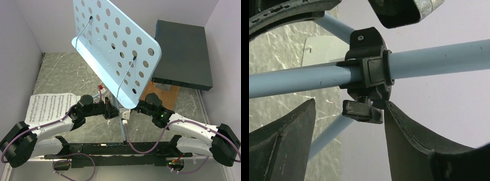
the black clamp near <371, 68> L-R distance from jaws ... right: 1.5 cm
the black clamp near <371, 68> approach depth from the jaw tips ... 0.8 cm
